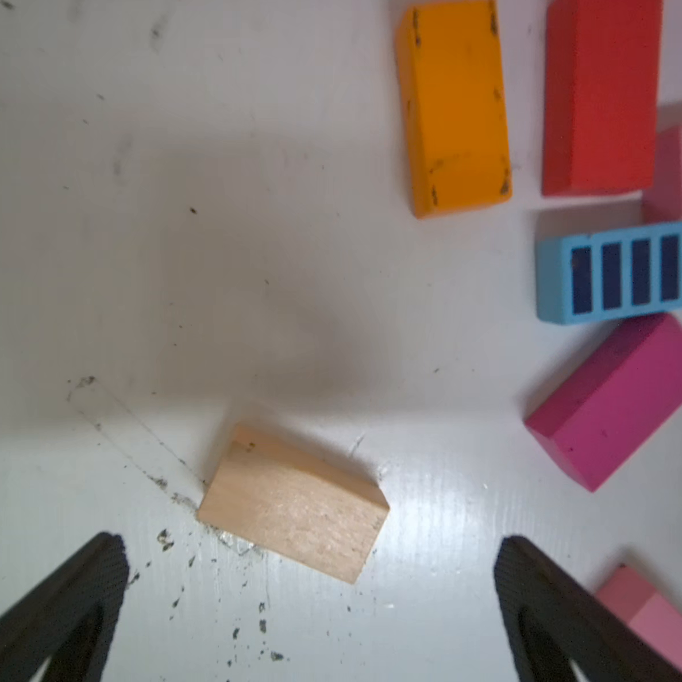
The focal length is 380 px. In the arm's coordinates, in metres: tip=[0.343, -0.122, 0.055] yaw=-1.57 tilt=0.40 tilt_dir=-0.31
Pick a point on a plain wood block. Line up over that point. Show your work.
Plain wood block: pixel (292, 505)
Spot straight below the gripper: (302, 491)
Offset right in the image ~ -0.003 m
Offset up in the image ~ -0.005 m
Image right, in the arm's axes = (cos(yaw), sin(yaw)) = (cos(-1.57), sin(-1.57)) = (0.001, -1.000)
Image up, in the arm's axes = (-sin(yaw), cos(yaw)) = (1.000, 0.001)
Move = offset right * image right + offset up * image up = -0.003 * (0.001, -1.000) + (-0.005) * (1.000, 0.001) = (-0.005, 0.003) m
Target = tip + move = (0.343, -0.122) + (-0.005, 0.003) = (0.338, -0.119) m
Distance to move = sqrt((-0.005)**2 + 0.003**2) = 0.006 m
Already lined up (within 0.02 m)? 0.006 < 0.02, so yes
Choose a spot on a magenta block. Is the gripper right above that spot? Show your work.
Magenta block: pixel (617, 404)
Spot straight below the gripper: (302, 491)
Offset right in the image ~ 0.111 m
Offset up in the image ~ 0.024 m
Image right, in the arm's axes = (cos(yaw), sin(yaw)) = (cos(-1.57), sin(-1.57)) = (0.001, -1.000)
Image up, in the arm's axes = (-sin(yaw), cos(yaw)) = (1.000, 0.001)
Move = offset right * image right + offset up * image up = 0.111 * (0.001, -1.000) + 0.024 * (1.000, 0.001) = (0.024, -0.111) m
Target = tip + move = (0.343, -0.122) + (0.024, -0.111) = (0.367, -0.233) m
Distance to move = sqrt(0.024**2 + (-0.111)**2) = 0.114 m
Lined up (within 0.02 m)? 0.114 >= 0.02, so no
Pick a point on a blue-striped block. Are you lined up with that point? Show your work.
Blue-striped block: pixel (625, 270)
Spot straight below the gripper: (302, 491)
Offset right in the image ~ 0.111 m
Offset up in the image ~ 0.067 m
Image right, in the arm's axes = (cos(yaw), sin(yaw)) = (cos(-1.57), sin(-1.57)) = (0.001, -1.000)
Image up, in the arm's axes = (-sin(yaw), cos(yaw)) = (1.000, 0.001)
Move = offset right * image right + offset up * image up = 0.111 * (0.001, -1.000) + 0.067 * (1.000, 0.001) = (0.067, -0.111) m
Target = tip + move = (0.343, -0.122) + (0.067, -0.111) = (0.410, -0.233) m
Distance to move = sqrt(0.067**2 + (-0.111)**2) = 0.130 m
Lined up (within 0.02 m)? 0.130 >= 0.02, so no
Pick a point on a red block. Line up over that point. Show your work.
Red block: pixel (602, 91)
Spot straight below the gripper: (302, 491)
Offset right in the image ~ 0.097 m
Offset up in the image ~ 0.120 m
Image right, in the arm's axes = (cos(yaw), sin(yaw)) = (cos(-1.57), sin(-1.57)) = (0.001, -1.000)
Image up, in the arm's axes = (-sin(yaw), cos(yaw)) = (1.000, 0.001)
Move = offset right * image right + offset up * image up = 0.097 * (0.001, -1.000) + 0.120 * (1.000, 0.001) = (0.120, -0.097) m
Target = tip + move = (0.343, -0.122) + (0.120, -0.097) = (0.463, -0.219) m
Distance to move = sqrt(0.120**2 + (-0.097)**2) = 0.154 m
Already lined up (within 0.02 m)? 0.154 >= 0.02, so no
